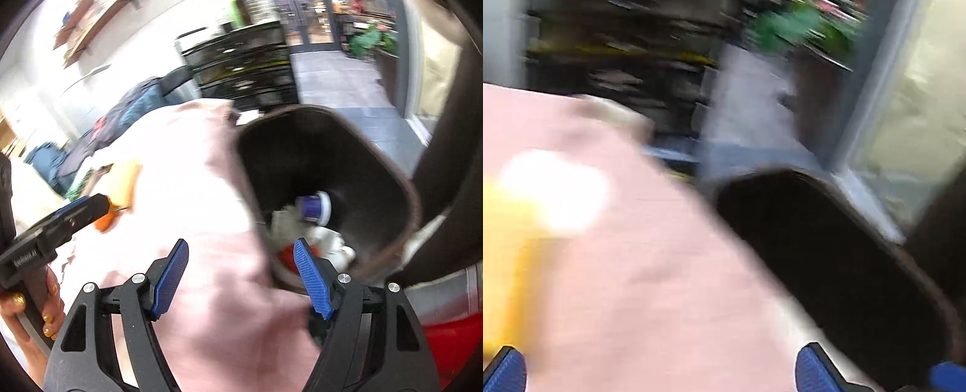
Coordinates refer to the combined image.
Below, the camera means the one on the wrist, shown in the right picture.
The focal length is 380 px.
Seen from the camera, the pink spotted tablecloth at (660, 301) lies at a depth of 190 mm.
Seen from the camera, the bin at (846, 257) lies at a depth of 441 mm.
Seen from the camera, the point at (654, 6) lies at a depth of 537 mm.
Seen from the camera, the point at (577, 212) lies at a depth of 215 mm.
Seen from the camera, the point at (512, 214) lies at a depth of 178 mm.
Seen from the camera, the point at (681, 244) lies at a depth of 223 mm.
